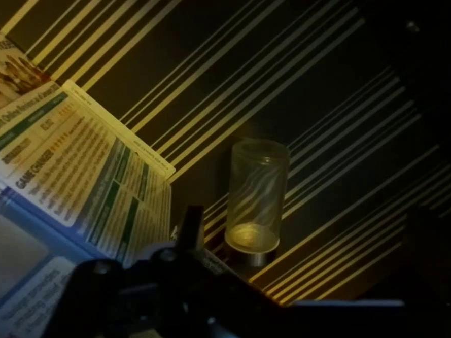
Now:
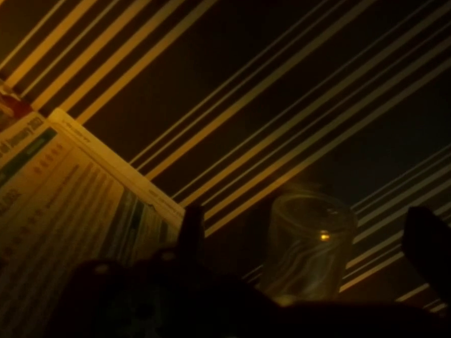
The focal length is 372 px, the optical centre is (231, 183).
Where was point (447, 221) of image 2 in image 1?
[354, 158]
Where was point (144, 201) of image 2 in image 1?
[130, 149]
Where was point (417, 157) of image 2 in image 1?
[326, 109]
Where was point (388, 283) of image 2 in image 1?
[318, 210]
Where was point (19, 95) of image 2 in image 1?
[42, 70]
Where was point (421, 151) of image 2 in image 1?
[328, 105]
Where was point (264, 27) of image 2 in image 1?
[210, 19]
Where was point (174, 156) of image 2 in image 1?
[153, 113]
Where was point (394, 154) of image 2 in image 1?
[310, 107]
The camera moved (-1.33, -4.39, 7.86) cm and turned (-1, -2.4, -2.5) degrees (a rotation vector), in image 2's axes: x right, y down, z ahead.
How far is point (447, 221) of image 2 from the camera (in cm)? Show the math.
Match in image 1: (354, 158)
Lens distortion: small
Without the rotation = (354, 158) rotated by (1, 2.4, 2.5) degrees = (373, 157)
Parallax in x = 373 − 447 = -74 px
Pixels from centre = 373 − 231 = 142 px
Depth = (focal length × move right − pixels from centre × move ahead) / parallax = (372 × (-1.33) − 142 × 7.86) / (-74) = (-494.76 − 1116.12) / (-74) = -1610.88 / (-74) = 21.8 cm
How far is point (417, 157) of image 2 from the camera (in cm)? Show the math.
Match in image 1: (326, 109)
Lens distortion: small
Without the rotation = (326, 109) rotated by (1, 2.4, 2.5) degrees = (347, 106)
Parallax in x = 347 − 417 = -70 px
Pixels from centre = 347 − 231 = 116 px
Depth = (focal length × move right − pixels from centre × move ahead) / parallax = (372 × (-1.33) − 116 × 7.86) / (-70) = (-494.76 − 911.76) / (-70) = -1406.52 / (-70) = 20.1 cm
